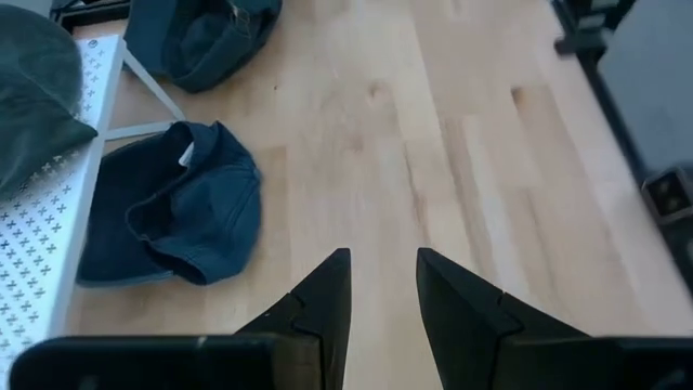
What is the current distance between the fingertips and the hat at (174,218)?
[A] 35.1 centimeters
[B] 22.9 centimeters
Answer: [A] 35.1 centimeters
Determine the axial distance between the fingertips and the white perforated stand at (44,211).
[A] 14.8 centimeters
[B] 26.6 centimeters
[C] 8.2 centimeters
[D] 4.6 centimeters
Answer: [A] 14.8 centimeters
What's the left-right separation from the fingertips to the white perforated stand?
[A] right by 24.3 centimeters
[B] left by 24.3 centimeters
Answer: [B] left by 24.3 centimeters
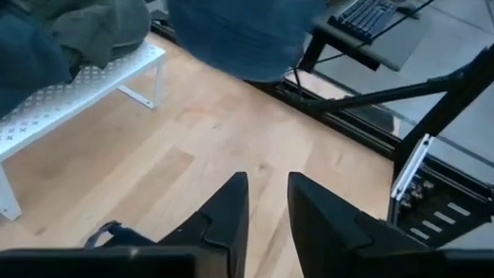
What is the current distance between the fingertips and the white perforated stand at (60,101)?
[A] 21.1 centimeters
[B] 71.6 centimeters
[C] 38.8 centimeters
Answer: [C] 38.8 centimeters
